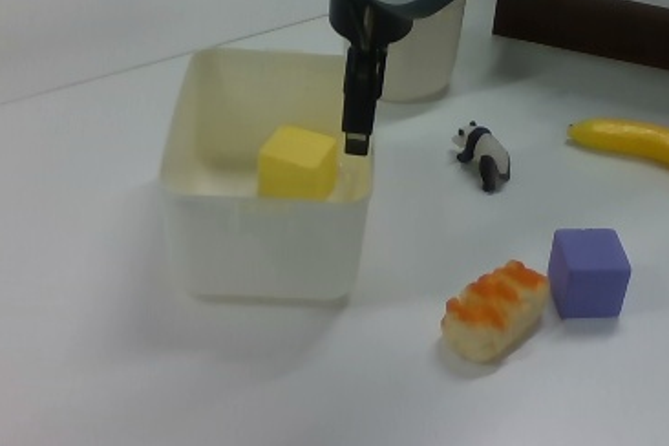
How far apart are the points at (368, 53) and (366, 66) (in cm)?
1.2
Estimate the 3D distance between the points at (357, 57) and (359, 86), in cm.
3.1
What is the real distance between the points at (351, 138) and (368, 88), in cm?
7.0
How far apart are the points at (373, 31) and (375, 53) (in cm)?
2.3
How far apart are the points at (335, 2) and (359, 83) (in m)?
0.072
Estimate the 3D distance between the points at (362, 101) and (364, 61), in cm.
3.7
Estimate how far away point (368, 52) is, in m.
0.955
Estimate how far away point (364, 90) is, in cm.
94.2
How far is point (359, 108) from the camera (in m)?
0.951
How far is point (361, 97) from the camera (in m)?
0.952
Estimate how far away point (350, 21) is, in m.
0.942
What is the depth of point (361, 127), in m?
0.963
